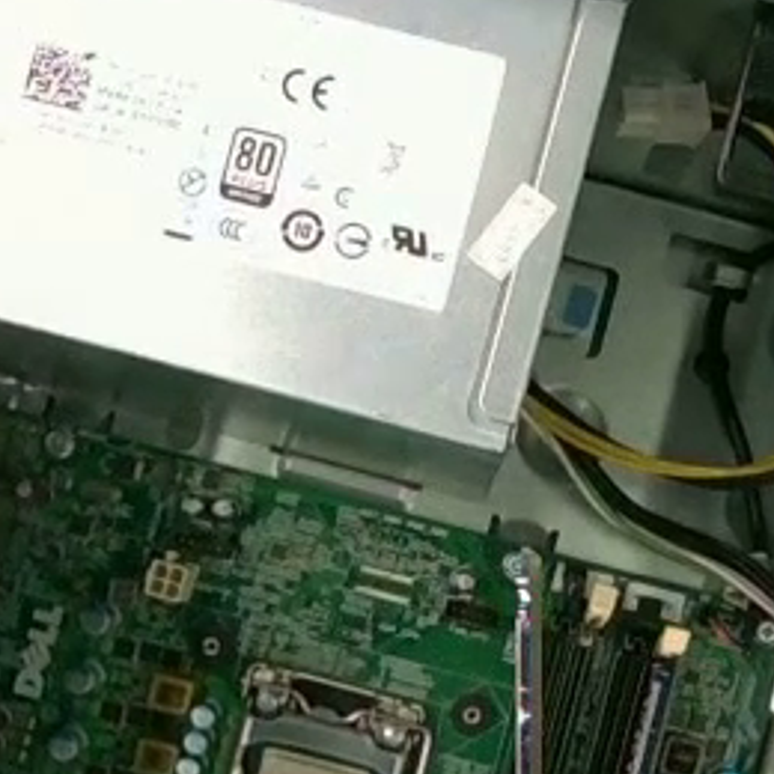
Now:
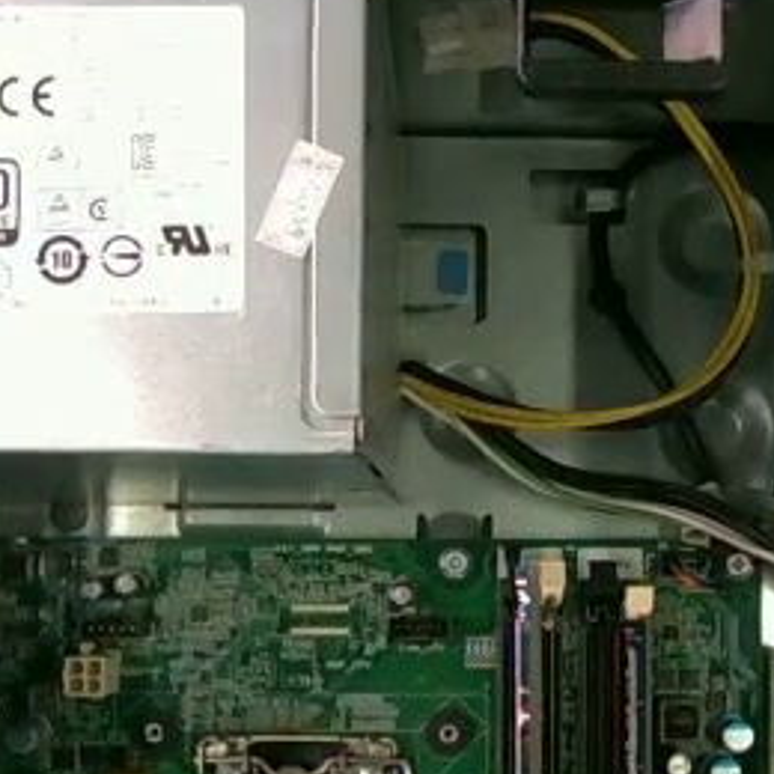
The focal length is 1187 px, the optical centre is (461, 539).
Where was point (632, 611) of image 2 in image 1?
[666, 649]
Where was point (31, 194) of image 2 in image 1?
[291, 170]
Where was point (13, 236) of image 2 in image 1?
[267, 200]
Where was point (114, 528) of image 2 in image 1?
[220, 455]
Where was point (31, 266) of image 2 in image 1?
[276, 229]
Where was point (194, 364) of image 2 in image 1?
[389, 346]
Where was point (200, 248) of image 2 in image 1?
[419, 251]
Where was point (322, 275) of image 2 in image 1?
[514, 299]
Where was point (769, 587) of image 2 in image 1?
out of view
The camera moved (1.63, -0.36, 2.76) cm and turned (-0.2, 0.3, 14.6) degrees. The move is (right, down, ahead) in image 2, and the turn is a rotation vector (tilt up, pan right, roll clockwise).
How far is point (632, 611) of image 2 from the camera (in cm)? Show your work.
Same point in image 1: (666, 649)
Lens distortion: small
With the camera's turn undone = (666, 649) rotated by (0.2, -0.3, -14.6) degrees = (680, 590)
Disparity in x = 680 - 632 = 48 px
Pixels from centre = 680 - 461 = 219 px
Depth = (focal length * move right - pixels from centre * move ahead) / disparity = (1187 * 1.63 - 219 * 2.76) / 48 = (1934.81 - 604.44) / 48 = 1330.37 / 48 = 27.7 cm
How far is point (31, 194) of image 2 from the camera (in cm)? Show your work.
Same point in image 1: (291, 170)
Lens distortion: small
With the camera's turn undone = (291, 170) rotated by (0.2, -0.3, -14.6) degrees = (196, 221)
Disparity in x = 196 - 31 = 165 px
Pixels from centre = 196 - 461 = -265 px
Depth = (focal length * move right - pixels from centre * move ahead) / disparity = (1187 * 1.63 - (-265) * 2.76) / 165 = (1934.81 - (-731.4)) / 165 = 2666.21 / 165 = 16.2 cm
